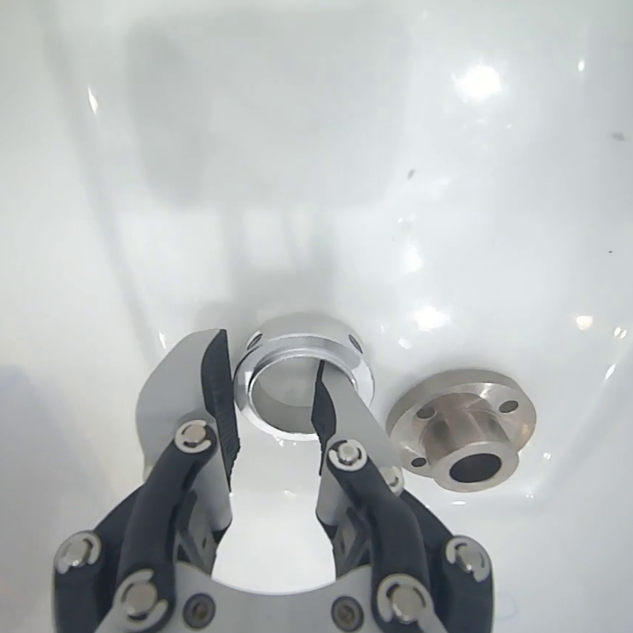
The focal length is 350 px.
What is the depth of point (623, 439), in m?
0.147
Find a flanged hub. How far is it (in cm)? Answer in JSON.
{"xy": [464, 423], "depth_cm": 12.3}
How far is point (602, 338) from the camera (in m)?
0.118
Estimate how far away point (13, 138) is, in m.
0.094
